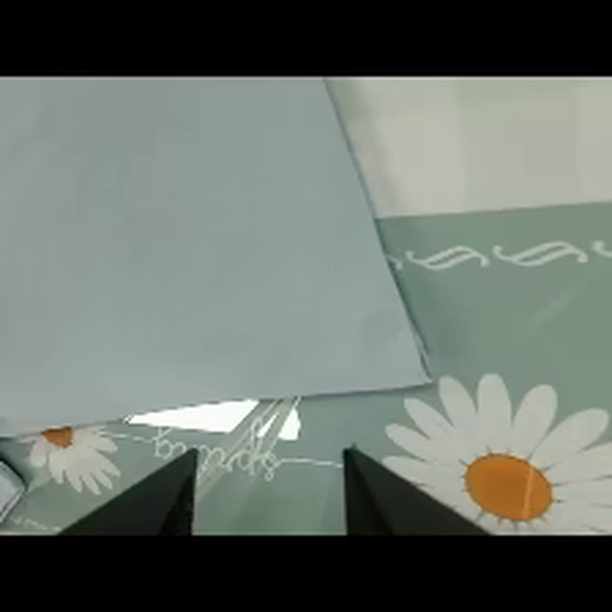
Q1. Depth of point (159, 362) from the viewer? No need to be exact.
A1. The camera is 15 inches from point (159, 362).

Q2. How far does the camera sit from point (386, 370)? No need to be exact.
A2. About 12 inches.

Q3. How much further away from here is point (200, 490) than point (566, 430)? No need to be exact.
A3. 6 inches.

